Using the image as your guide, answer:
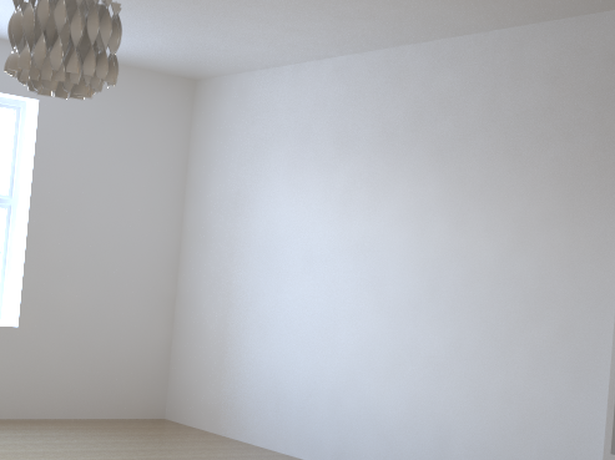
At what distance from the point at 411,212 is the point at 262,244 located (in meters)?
1.53

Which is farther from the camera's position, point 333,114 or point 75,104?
point 75,104

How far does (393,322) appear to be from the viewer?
23.0 ft

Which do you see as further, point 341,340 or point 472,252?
point 341,340

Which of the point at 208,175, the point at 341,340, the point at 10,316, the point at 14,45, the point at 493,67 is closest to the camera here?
the point at 14,45

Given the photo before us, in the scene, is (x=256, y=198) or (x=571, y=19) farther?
(x=256, y=198)

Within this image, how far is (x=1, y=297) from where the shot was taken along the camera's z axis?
8273 mm

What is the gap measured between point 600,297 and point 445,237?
3.82 feet

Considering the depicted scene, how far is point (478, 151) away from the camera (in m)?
6.62

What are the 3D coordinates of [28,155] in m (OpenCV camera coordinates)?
(-2.11, -0.57, 8.26)

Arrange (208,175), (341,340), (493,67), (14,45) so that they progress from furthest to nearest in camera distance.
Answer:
(208,175), (341,340), (493,67), (14,45)

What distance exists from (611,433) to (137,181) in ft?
15.2

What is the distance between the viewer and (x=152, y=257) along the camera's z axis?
8855 mm

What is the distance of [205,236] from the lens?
8.76 metres

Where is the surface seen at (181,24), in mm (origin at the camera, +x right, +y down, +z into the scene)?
(-808, -1317, 7075)

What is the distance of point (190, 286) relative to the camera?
8.86 m

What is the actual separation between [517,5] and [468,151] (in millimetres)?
991

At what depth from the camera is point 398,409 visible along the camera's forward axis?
691 cm

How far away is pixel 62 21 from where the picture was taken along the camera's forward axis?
10.9ft

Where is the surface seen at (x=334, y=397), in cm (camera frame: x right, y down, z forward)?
(18, 112, 738)

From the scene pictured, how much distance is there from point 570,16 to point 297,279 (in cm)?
268

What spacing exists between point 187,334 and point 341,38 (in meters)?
2.91

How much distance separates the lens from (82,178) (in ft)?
27.7
